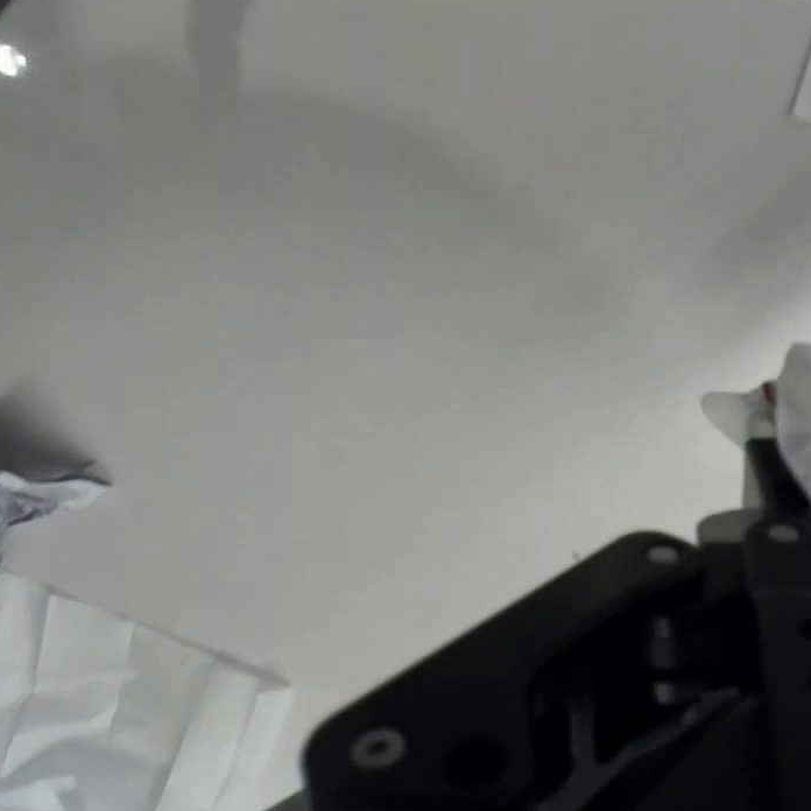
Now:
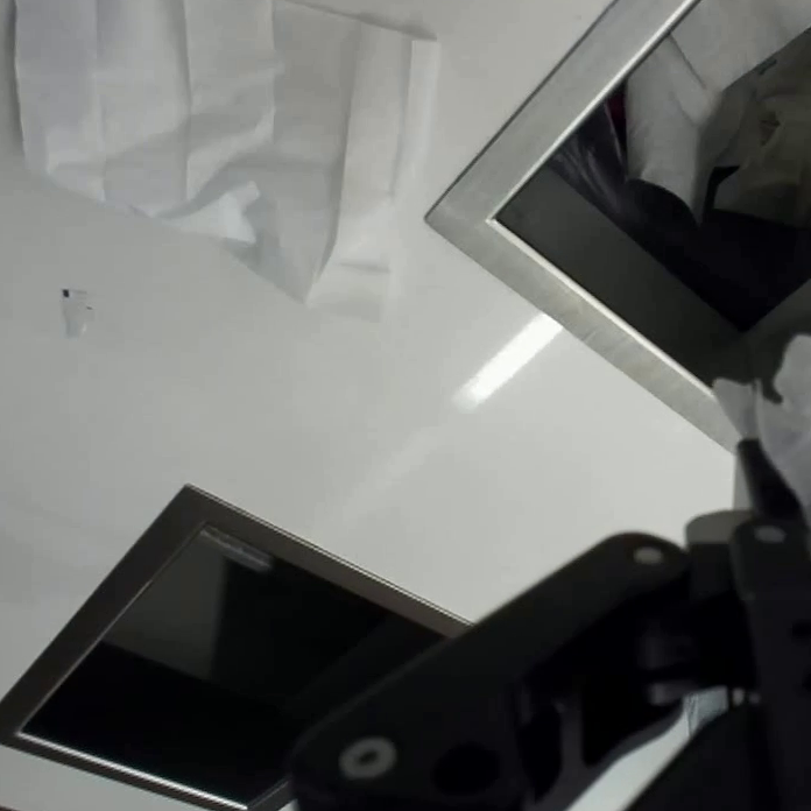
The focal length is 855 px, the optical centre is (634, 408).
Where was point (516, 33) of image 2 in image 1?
hidden
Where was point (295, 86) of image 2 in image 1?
[140, 695]
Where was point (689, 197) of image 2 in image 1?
hidden
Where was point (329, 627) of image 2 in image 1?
out of view
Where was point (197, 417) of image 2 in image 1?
out of view
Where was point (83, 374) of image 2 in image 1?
out of view
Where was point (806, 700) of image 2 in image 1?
on the gripper
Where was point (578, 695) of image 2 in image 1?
on the gripper
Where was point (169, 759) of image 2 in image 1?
out of view
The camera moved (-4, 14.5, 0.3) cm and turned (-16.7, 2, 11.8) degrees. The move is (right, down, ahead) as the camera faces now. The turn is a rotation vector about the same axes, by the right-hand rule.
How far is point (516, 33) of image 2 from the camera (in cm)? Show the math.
Same point in image 1: hidden, so can't triangulate
Estimated depth ~ 27.2 cm
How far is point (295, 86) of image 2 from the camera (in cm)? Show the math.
Same point in image 1: (140, 695)
Lens distortion: small
Without the rotation = (140, 695) rotated by (16.7, -2, -11.8) degrees = (176, 532)
Parallax in y = 532 - 86 = 446 px
Pixels from centre = 532 - 408 = 124 px
Depth = (focal length * move down - pixels from centre * move ahead) / parallax = (855 * 14.5 - 124 * 0.3) / 446 = (12397.5 - 37.2) / 446 = 12360.3 / 446 = 27.7 cm
